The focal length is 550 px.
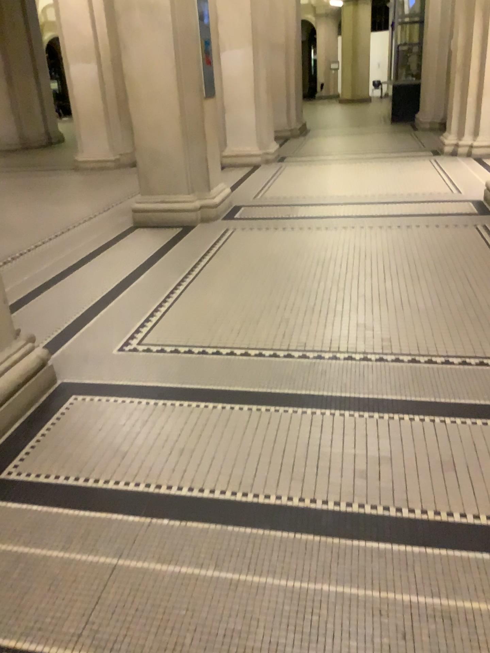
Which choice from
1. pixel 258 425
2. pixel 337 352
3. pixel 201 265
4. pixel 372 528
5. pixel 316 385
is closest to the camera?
pixel 372 528

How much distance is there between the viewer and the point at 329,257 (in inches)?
168

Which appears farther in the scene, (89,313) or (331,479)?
(89,313)

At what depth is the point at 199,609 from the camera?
1.49m

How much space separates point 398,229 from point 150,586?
3.97m

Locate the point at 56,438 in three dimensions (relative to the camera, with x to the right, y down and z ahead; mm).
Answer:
(-778, 495, 2266)

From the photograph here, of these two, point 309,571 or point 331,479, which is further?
point 331,479

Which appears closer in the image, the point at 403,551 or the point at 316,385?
the point at 403,551

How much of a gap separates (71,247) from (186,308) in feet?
6.51

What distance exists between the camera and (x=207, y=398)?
8.20 ft

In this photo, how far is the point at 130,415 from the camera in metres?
2.40

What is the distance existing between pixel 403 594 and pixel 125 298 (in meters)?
2.69

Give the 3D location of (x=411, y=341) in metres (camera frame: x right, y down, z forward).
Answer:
(0.89, 0.12, 2.90)

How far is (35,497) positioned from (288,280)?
2.35 m

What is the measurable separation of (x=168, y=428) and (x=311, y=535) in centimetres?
82

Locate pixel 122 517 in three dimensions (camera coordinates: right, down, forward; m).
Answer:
(-0.41, 0.66, 1.83)

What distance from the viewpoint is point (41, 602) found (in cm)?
155

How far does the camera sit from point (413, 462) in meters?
2.00

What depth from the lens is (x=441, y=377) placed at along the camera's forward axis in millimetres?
2541

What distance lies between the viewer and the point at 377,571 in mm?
1577

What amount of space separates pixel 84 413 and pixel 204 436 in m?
0.59

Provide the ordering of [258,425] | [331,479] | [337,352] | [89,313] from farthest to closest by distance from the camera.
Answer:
[89,313] → [337,352] → [258,425] → [331,479]

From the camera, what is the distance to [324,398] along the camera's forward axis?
2.44m
